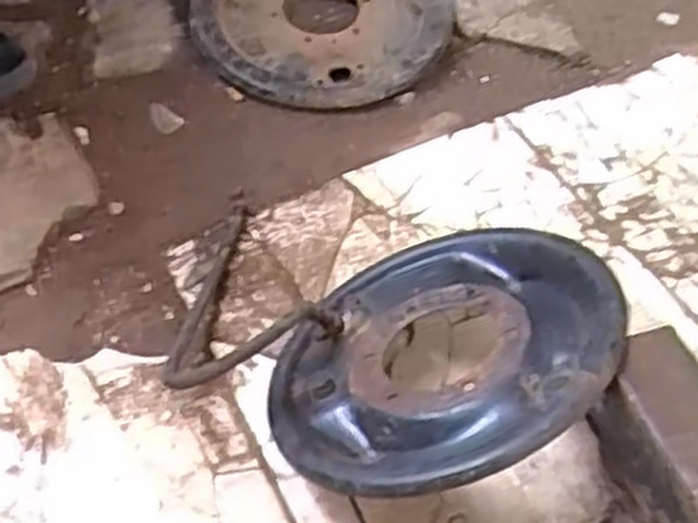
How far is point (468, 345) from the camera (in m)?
0.681
